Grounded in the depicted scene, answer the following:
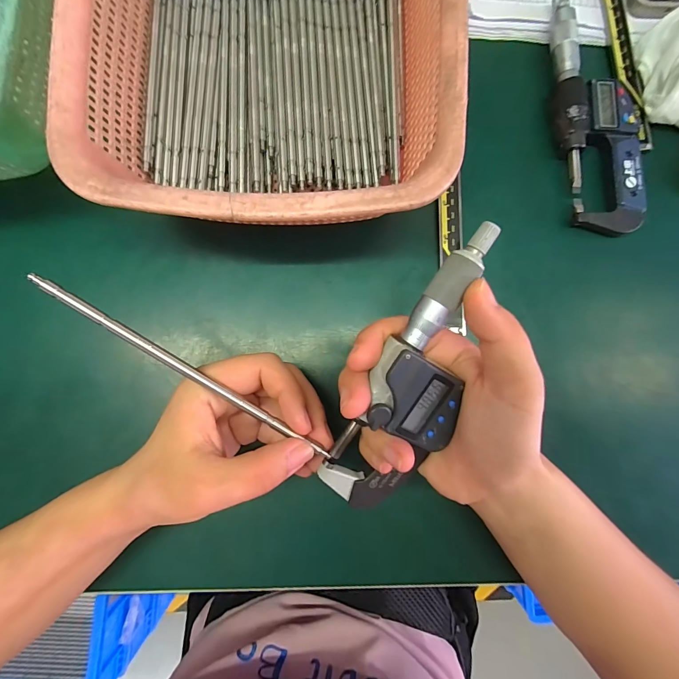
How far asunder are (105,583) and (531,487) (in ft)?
0.83

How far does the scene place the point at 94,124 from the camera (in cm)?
19.5

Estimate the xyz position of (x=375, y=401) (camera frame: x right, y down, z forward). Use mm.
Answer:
(18, 30, 171)

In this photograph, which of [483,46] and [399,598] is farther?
[399,598]

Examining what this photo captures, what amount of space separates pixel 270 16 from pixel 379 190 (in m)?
0.19

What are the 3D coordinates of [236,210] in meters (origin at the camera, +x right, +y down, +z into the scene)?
(-0.052, -0.066, 0.173)

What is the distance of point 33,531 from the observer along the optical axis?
0.18 metres

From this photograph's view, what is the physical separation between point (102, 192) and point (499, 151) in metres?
0.26

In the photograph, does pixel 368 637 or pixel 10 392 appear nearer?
pixel 10 392

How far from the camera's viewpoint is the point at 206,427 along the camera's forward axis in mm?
173

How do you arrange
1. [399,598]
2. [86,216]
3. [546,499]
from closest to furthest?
1. [546,499]
2. [86,216]
3. [399,598]

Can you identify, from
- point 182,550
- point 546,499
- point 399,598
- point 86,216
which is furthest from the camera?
point 399,598

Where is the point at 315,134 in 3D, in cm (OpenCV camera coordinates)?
(-1.6, -14.3, 23.5)

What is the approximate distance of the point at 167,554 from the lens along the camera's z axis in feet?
0.75

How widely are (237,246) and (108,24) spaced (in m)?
0.15

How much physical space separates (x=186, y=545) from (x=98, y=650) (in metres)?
0.63

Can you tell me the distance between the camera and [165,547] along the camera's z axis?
0.23 m

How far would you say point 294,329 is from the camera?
24.6 cm

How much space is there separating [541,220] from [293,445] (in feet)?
0.76

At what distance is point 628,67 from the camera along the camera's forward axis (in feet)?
0.83

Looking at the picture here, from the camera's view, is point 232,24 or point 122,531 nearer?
point 122,531

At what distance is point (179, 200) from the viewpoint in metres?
0.17

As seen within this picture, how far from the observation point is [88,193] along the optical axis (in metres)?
0.17
